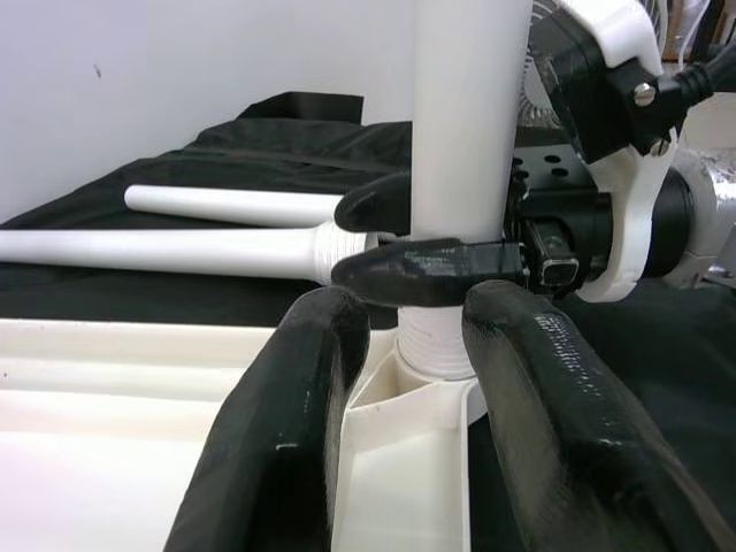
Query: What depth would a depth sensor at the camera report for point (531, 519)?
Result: About 6 cm.
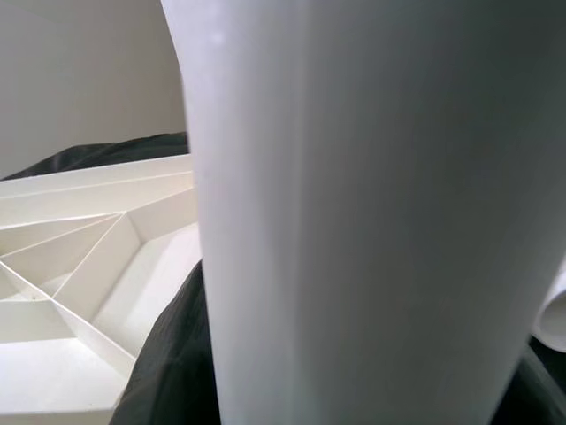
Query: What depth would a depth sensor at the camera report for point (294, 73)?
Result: About 5 cm.
